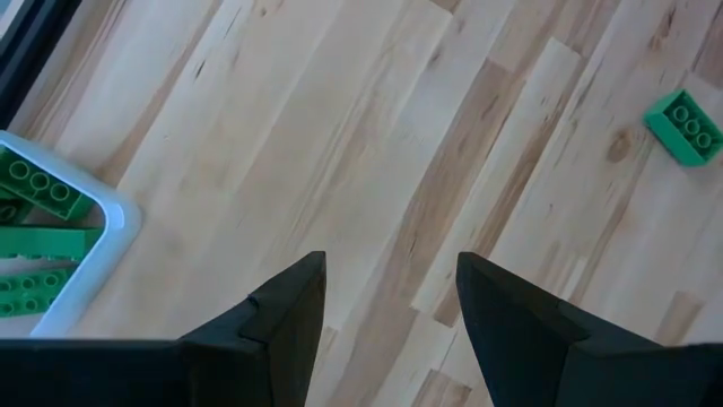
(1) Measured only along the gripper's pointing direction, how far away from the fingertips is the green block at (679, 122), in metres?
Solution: 0.241 metres.
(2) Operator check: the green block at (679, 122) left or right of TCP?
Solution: Right.
